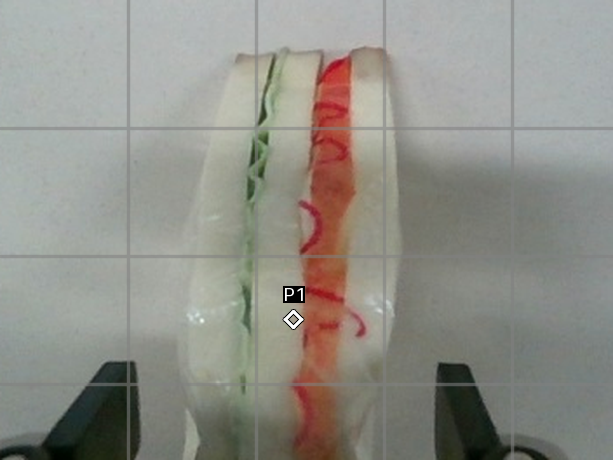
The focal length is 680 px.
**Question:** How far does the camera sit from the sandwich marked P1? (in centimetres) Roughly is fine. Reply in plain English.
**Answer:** Maybe 14 cm.

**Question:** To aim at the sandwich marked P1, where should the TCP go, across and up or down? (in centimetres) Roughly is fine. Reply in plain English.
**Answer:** Shift it 0 cm right and 2 cm up.

